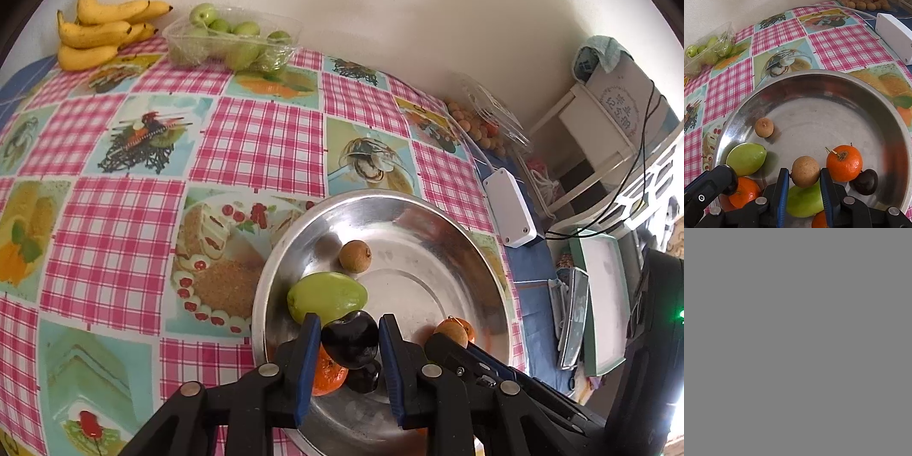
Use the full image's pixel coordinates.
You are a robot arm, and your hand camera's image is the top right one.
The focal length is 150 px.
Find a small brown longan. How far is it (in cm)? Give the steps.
Pixel: (805, 172)
Opposite edges: (791, 169), (819, 173)
Size in the image = √((819 − 791)² + (173 − 169)²) = 28 px
Actual size ≈ 2.2 cm
Distance = focal length × actual size / size in the image = 150 × 2.2 / 28 = 11.8 cm
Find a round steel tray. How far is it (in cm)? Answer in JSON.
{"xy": [898, 127], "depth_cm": 13.0}
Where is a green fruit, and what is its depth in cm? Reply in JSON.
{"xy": [804, 200], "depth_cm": 13.0}
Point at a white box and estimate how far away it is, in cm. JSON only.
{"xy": [899, 37], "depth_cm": 16.9}
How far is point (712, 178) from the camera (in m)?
0.104
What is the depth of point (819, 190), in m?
0.131
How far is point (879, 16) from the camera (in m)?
0.192
